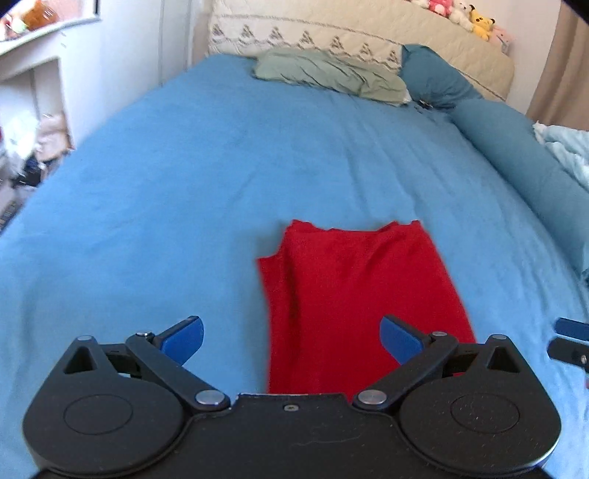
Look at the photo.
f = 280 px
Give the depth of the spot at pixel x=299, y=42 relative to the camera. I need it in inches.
41.4 inches
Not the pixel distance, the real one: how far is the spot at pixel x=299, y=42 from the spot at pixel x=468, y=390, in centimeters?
149.3 centimeters
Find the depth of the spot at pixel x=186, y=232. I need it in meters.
0.305 meters
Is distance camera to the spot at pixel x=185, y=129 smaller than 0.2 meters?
No
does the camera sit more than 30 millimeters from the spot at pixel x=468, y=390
Yes
